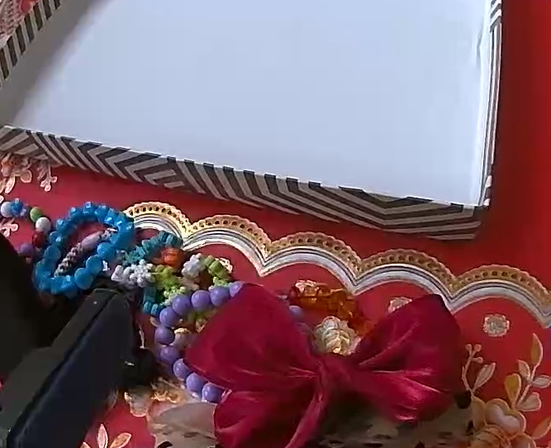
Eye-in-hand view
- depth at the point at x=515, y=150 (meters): 0.25
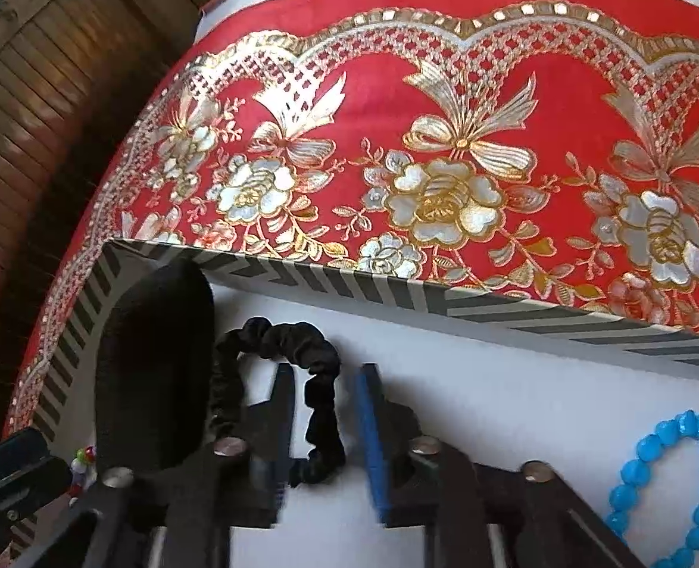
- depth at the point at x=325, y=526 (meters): 0.11
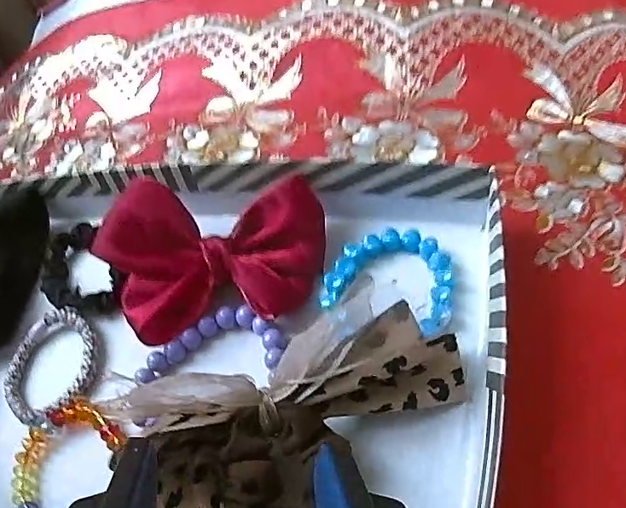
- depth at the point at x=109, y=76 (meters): 0.39
